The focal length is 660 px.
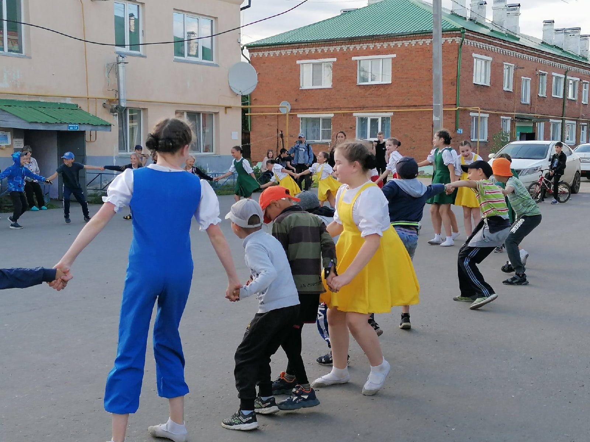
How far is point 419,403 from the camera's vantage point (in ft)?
14.6

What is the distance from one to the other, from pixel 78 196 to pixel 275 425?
11.3 m

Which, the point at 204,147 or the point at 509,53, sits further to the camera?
the point at 509,53

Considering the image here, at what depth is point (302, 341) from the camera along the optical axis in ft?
19.2

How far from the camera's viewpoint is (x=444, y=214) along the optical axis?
11.3 metres

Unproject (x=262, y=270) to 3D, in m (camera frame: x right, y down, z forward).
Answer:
(-0.19, 0.30, 3.90)

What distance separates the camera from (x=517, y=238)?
8.29 metres

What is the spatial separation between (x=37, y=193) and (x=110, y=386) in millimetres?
14774

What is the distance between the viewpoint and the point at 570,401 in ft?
14.6

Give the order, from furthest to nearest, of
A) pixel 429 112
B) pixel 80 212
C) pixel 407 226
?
pixel 429 112, pixel 80 212, pixel 407 226

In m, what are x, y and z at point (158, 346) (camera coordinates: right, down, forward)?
(-0.76, 0.71, 3.68)

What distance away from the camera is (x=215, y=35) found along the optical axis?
22750mm

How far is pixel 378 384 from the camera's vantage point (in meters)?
4.59

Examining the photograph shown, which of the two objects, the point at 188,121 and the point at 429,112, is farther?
the point at 429,112

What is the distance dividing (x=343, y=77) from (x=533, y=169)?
17196mm

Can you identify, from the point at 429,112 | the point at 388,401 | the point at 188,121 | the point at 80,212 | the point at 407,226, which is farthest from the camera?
the point at 429,112

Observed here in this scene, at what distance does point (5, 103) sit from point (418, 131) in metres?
22.6

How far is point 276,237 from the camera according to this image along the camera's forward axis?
4305 millimetres

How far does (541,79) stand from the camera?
142 ft

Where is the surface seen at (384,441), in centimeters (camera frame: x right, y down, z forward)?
(52, 130, 385)

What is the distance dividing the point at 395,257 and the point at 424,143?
101 feet

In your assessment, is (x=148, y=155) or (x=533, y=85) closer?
(x=148, y=155)

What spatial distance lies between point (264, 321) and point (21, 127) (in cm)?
1426
